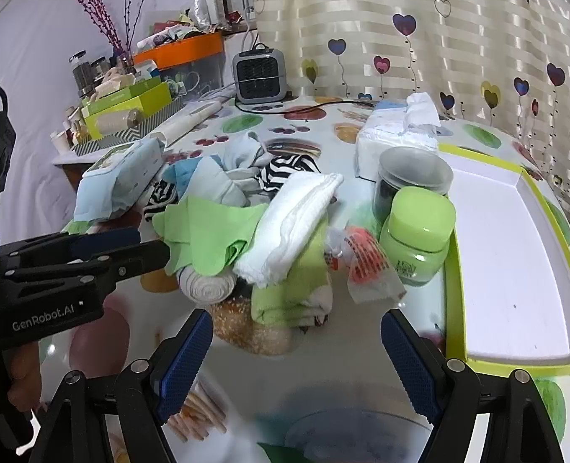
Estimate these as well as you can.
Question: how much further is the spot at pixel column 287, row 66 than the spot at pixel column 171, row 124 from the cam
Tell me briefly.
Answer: It's 17.4 cm farther away.

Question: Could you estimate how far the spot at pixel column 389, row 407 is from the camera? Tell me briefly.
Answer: It's about 12.3 cm away.

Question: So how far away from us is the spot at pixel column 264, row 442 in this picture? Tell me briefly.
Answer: Close to 11.7 cm.

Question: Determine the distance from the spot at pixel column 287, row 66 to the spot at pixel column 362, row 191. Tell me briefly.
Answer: It comes to 53.8 cm.

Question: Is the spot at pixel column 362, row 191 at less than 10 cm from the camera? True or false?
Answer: false

